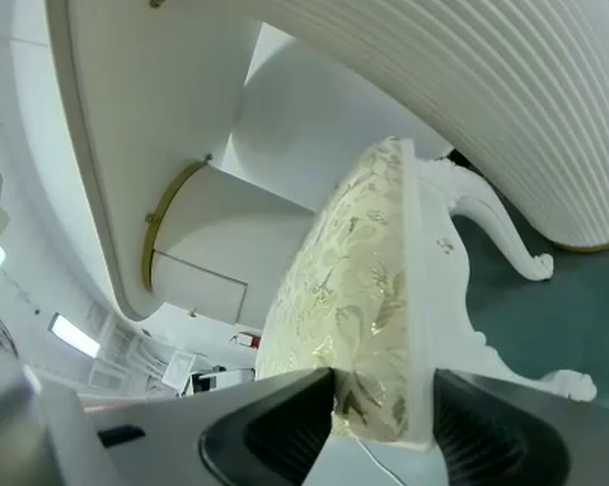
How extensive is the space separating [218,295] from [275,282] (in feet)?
0.43

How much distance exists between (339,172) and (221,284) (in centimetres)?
45.7

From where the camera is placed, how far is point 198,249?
511 mm

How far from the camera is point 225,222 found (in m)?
0.54

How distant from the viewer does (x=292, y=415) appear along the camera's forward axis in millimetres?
69

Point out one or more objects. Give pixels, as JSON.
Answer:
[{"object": "stool seat", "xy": [358, 273]}]

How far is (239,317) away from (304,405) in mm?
479

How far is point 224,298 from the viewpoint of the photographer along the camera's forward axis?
0.52 meters

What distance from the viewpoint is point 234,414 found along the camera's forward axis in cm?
5.8

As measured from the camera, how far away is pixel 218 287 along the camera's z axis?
514mm

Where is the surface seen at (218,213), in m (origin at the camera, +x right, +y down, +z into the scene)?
(-0.199, -0.068, 0.542)

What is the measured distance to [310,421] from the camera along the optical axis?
3.09 inches

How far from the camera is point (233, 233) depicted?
21.29 inches

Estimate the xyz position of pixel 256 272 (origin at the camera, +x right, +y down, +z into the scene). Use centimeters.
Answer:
(-11.1, 6.6, 53.3)
